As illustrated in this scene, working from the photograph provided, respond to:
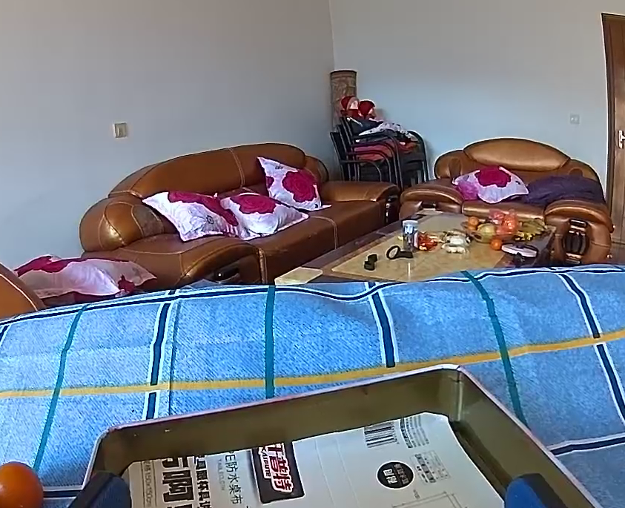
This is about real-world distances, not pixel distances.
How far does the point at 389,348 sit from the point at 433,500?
106 millimetres

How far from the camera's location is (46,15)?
1.958 metres

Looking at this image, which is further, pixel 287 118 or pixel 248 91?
pixel 287 118

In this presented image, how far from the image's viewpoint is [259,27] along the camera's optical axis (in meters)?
3.413

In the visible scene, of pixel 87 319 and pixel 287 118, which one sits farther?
pixel 287 118

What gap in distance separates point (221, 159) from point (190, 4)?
3.953 ft

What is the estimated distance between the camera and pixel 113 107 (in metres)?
2.429

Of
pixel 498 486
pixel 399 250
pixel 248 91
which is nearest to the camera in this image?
pixel 498 486

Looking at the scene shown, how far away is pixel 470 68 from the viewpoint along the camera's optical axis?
3.724m

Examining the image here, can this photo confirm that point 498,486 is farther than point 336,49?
No

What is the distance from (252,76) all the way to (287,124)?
0.544 metres

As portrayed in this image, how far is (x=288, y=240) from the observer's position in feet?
7.658

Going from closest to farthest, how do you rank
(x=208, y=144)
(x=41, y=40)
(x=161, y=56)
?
(x=41, y=40) → (x=161, y=56) → (x=208, y=144)

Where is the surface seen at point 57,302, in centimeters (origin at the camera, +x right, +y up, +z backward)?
(-70.2, -10.6, -111.3)

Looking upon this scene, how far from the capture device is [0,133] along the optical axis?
73.08 inches

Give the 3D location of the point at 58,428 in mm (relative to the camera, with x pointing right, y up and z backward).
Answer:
(-170, -107, -252)

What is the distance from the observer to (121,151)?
250.2 cm

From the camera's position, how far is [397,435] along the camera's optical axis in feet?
0.784

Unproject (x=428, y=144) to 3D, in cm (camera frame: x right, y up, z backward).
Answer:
(105.2, 103.7, -406.4)

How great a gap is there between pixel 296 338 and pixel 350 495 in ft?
0.377

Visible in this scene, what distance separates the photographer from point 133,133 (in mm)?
2566

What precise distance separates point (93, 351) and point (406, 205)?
3.121m

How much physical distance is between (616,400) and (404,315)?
0.160m
